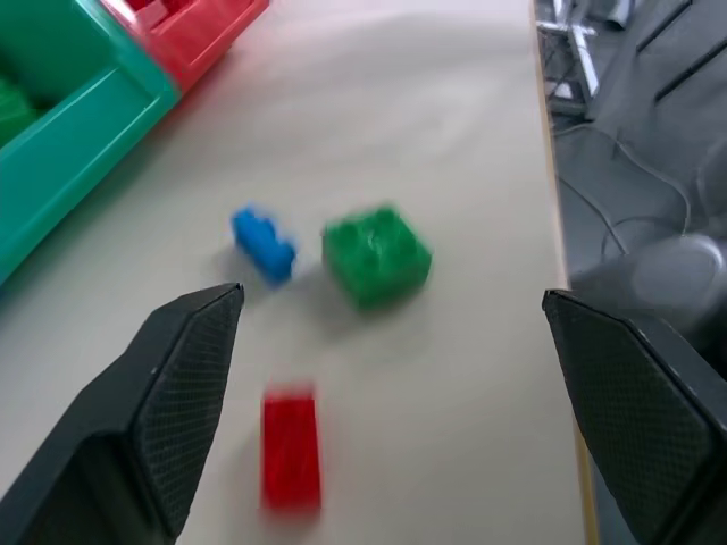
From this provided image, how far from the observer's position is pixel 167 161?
0.22 metres

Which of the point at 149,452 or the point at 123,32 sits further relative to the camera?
the point at 123,32

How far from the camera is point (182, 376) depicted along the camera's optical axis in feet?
0.22

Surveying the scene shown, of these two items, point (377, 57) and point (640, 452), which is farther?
point (377, 57)

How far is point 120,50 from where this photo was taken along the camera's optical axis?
0.671ft

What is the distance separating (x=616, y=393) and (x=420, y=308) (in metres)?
0.10

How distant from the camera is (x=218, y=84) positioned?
0.893 feet

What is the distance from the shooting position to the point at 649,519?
0.07 metres

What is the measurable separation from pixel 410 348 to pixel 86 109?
6.61 inches

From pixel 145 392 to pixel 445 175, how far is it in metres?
0.19

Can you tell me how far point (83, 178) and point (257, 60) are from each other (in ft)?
0.51

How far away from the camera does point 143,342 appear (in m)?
0.07

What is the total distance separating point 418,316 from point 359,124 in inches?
5.11

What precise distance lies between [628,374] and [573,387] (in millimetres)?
20

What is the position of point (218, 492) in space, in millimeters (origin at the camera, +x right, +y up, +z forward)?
(-42, -63, 129)

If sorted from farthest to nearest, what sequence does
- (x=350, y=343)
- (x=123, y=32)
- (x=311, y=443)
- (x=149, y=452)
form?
(x=123, y=32), (x=350, y=343), (x=311, y=443), (x=149, y=452)

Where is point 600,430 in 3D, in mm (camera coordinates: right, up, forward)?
(42, -28, 79)

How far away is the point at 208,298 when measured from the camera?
0.283ft

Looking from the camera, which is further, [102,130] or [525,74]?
[525,74]

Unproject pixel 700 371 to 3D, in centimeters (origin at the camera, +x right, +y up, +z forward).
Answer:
(4.9, -1.4, 6.5)

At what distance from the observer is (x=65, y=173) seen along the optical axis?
6.91 inches

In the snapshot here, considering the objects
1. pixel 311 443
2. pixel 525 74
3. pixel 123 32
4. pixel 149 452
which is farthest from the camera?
pixel 525 74

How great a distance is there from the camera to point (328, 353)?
161 mm
